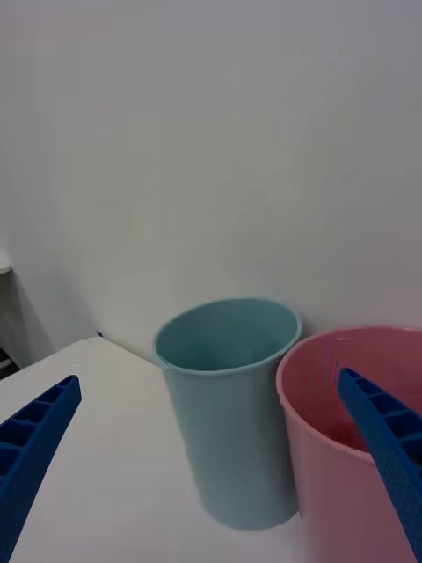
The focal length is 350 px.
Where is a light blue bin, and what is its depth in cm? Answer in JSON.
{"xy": [228, 422], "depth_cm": 34.2}
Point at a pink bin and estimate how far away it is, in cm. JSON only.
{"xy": [325, 457], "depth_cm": 22.7}
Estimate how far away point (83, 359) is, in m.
0.820
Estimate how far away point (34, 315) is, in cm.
136.4
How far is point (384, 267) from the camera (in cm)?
33.0
